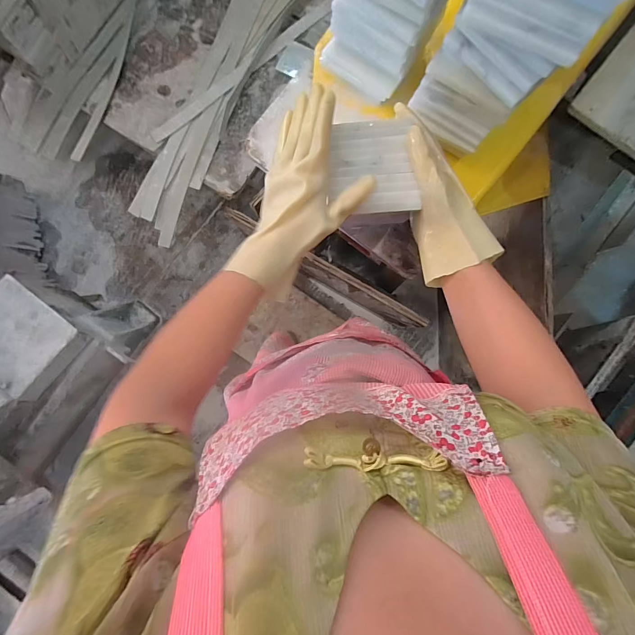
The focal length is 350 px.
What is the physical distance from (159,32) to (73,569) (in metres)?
1.388

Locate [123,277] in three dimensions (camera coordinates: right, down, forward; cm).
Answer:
(-71.7, -14.7, 130.9)

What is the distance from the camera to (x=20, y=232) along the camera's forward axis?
1250mm

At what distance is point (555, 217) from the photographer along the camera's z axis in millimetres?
1239

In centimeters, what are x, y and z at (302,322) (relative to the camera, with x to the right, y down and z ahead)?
(-5.3, 1.7, 124.9)

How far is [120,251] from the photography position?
131.3 cm

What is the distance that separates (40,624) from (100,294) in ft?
4.424

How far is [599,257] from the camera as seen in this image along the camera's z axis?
1.197 m

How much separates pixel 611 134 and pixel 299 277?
89.0 centimetres

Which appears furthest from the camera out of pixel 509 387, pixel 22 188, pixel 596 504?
pixel 22 188

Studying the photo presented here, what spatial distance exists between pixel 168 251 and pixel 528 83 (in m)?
1.218

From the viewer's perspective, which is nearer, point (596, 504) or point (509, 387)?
point (596, 504)

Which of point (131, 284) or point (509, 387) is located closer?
point (509, 387)

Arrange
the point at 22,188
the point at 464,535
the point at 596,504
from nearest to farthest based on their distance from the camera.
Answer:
the point at 464,535 < the point at 596,504 < the point at 22,188

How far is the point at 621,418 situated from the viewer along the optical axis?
2.462 ft

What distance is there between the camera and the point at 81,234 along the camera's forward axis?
1328 mm

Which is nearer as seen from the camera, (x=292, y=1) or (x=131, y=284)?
(x=292, y=1)

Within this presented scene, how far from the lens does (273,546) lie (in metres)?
0.157

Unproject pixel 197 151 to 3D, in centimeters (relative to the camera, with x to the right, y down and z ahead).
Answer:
(-34.6, -47.9, 102.7)

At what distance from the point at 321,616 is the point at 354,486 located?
5.8 centimetres

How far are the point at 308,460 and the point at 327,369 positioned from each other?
0.180 metres

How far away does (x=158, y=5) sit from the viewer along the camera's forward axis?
3.548 ft

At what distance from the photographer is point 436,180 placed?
14.35 inches
